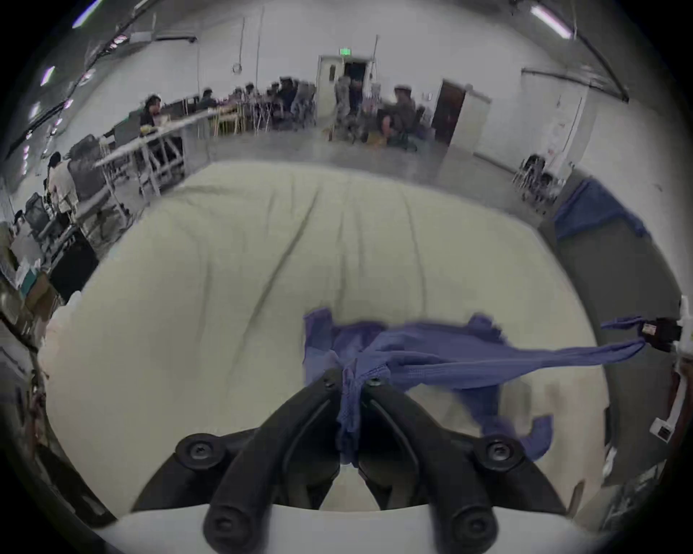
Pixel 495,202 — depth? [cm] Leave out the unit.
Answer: 249.4
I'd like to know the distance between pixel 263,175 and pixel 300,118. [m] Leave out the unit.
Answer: 3.921
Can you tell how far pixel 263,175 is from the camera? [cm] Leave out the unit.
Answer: 76.4
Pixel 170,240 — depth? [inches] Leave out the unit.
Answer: 18.4
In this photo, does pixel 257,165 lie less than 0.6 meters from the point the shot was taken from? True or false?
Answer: false
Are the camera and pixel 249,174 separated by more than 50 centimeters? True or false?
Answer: true
